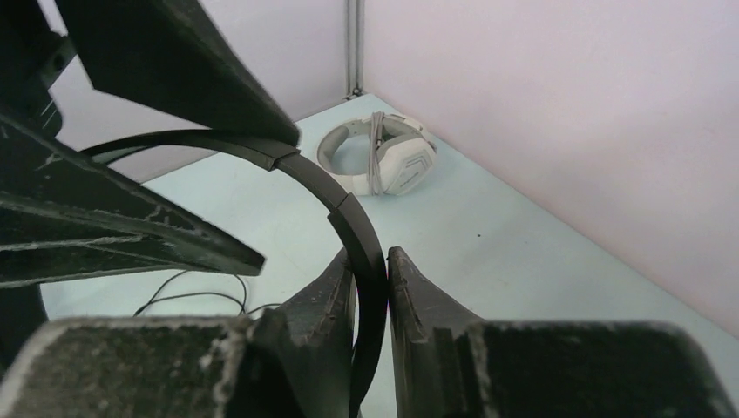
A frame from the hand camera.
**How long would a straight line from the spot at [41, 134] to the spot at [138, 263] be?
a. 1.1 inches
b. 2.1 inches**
b. 2.1 inches

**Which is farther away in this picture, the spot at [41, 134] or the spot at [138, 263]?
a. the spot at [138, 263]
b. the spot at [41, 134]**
a. the spot at [138, 263]

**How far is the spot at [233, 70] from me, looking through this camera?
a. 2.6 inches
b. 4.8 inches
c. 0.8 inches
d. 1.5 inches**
b. 4.8 inches

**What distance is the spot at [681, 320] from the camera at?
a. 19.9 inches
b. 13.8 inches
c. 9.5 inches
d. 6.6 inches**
a. 19.9 inches

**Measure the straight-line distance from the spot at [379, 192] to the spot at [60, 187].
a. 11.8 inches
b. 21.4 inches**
b. 21.4 inches

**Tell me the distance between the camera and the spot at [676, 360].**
1.3 inches.

